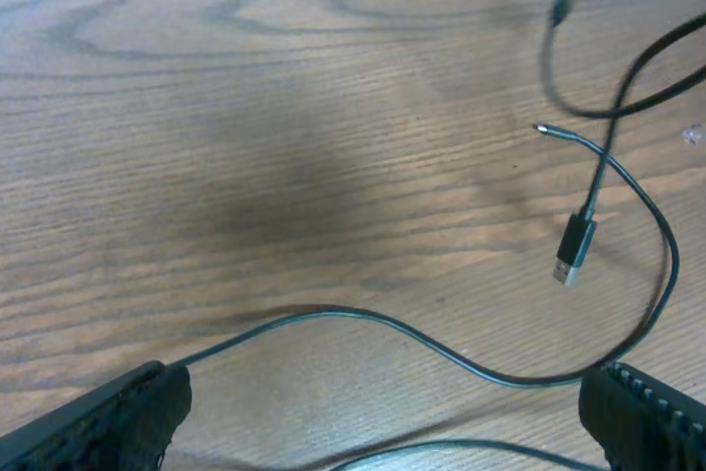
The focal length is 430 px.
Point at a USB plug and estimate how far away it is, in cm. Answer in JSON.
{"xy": [579, 230], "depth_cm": 31.3}
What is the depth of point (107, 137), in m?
0.290
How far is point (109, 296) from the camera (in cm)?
25.8
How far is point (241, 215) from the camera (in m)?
0.286
